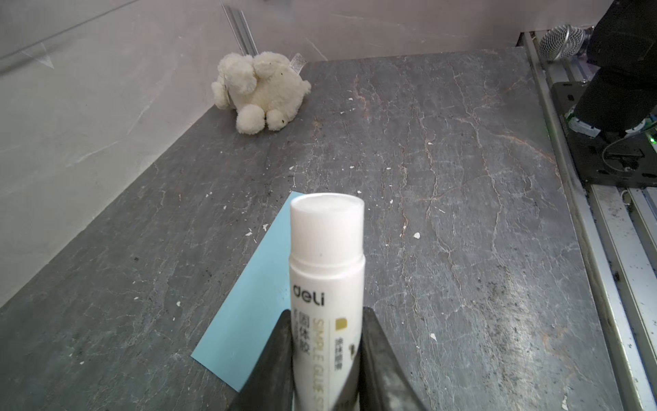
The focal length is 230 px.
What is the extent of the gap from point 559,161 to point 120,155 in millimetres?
749

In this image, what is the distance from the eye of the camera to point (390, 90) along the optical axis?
1.565 ft

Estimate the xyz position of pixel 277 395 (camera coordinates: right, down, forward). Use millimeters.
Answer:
(-14, 52, 64)

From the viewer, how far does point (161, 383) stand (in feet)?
0.764

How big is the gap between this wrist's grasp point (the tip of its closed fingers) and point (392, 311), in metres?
0.160

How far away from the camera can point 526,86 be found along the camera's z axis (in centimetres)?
39.3

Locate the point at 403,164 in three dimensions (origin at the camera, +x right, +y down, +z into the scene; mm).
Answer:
(113, -42, 344)

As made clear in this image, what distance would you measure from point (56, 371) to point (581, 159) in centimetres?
65.8

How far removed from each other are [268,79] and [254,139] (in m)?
0.112

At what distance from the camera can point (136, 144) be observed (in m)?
0.498

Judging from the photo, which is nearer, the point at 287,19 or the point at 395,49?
the point at 395,49

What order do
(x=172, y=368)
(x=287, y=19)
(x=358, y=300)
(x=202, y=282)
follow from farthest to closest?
1. (x=287, y=19)
2. (x=202, y=282)
3. (x=172, y=368)
4. (x=358, y=300)

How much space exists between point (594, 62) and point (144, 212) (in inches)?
26.55

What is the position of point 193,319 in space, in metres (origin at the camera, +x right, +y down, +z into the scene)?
(-0.157, 0.136, 0.267)

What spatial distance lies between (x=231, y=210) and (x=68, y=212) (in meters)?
0.321

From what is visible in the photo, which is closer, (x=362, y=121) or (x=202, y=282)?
(x=202, y=282)

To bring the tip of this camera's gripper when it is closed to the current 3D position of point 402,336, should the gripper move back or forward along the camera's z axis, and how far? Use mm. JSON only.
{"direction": "forward", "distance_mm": 120}

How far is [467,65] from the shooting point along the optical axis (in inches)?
18.58

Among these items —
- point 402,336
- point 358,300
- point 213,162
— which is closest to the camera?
point 358,300

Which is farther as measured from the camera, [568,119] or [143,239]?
[143,239]

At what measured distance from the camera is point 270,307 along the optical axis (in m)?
0.255

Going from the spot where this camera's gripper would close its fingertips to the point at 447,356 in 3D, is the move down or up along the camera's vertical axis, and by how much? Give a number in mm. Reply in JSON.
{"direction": "down", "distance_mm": 80}

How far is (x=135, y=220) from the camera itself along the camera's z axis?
15.62 inches

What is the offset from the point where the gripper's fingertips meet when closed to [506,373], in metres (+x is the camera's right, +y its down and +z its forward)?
(0.144, 0.084, 0.090)

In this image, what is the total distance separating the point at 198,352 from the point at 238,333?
0.146ft

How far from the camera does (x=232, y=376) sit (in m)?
0.223

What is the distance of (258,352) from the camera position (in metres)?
0.230
